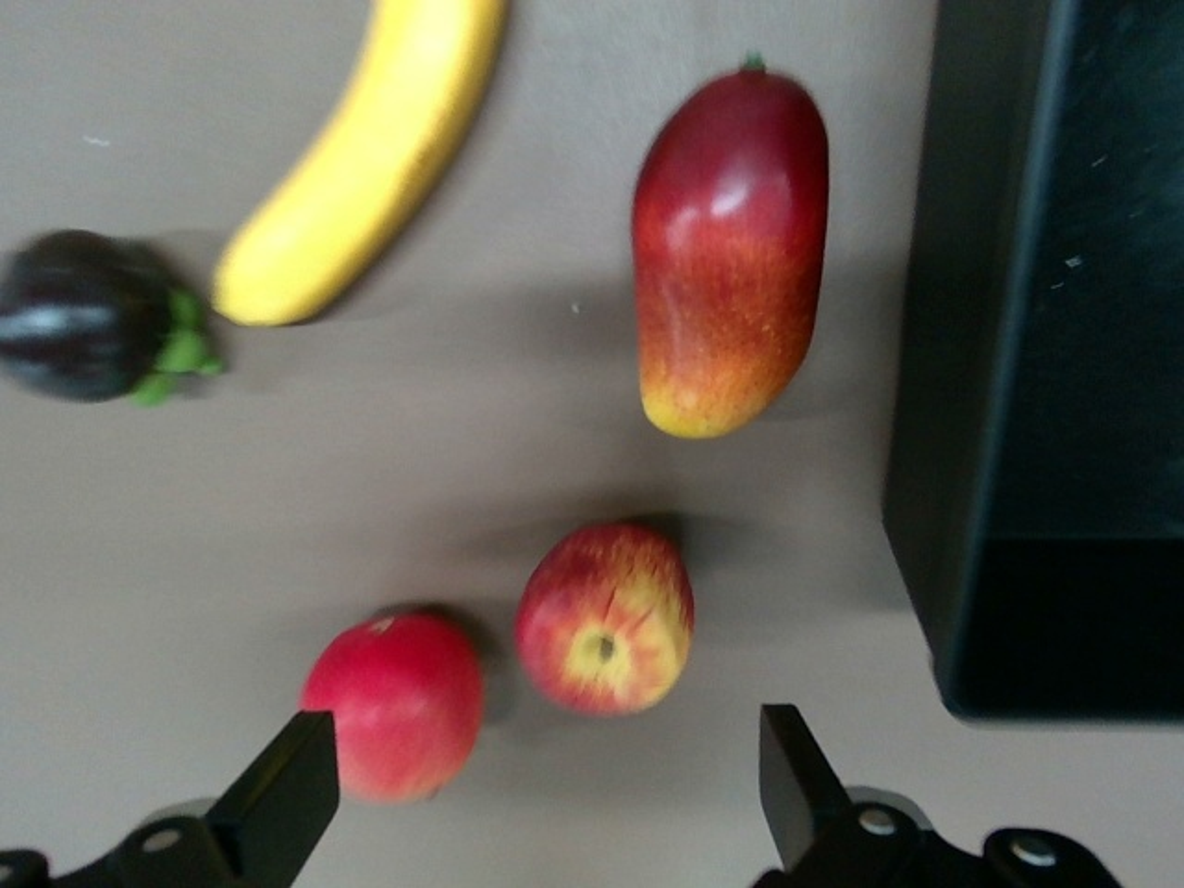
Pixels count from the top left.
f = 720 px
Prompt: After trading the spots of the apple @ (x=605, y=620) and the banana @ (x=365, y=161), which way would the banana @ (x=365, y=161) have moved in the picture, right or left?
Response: right

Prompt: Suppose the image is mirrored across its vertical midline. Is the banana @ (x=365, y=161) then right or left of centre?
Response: right

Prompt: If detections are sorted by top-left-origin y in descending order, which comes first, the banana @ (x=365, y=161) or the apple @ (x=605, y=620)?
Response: the apple

